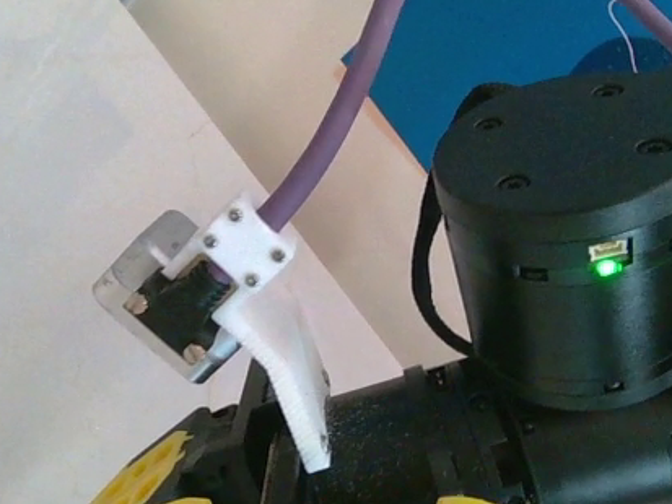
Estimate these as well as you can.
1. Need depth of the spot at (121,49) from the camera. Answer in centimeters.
60.4 centimeters.
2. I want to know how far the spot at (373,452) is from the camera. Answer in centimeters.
17.5 centimeters.
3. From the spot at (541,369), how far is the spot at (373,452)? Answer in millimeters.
55 millimeters.
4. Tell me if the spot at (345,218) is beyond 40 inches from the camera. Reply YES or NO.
NO.
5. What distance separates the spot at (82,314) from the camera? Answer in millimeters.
379 millimeters.
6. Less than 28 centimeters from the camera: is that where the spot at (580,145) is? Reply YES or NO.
YES.
